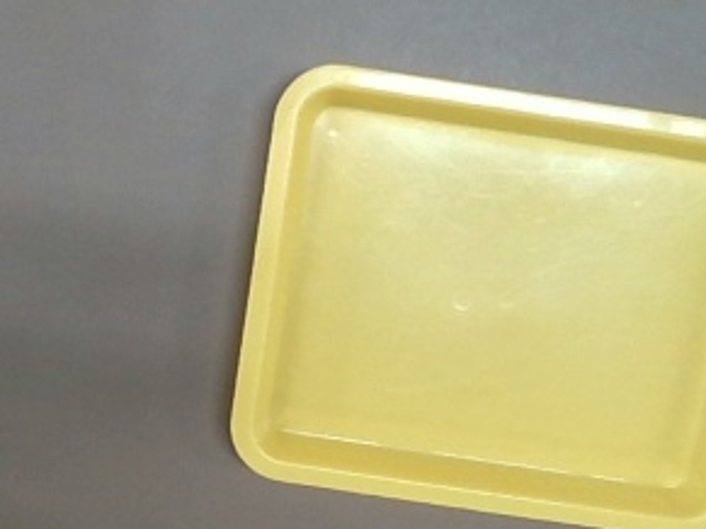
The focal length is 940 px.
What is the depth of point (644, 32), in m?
0.57
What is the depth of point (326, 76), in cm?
56.3
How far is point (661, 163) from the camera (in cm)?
59.0
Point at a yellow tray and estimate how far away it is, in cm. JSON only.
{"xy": [522, 299], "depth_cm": 60.9}
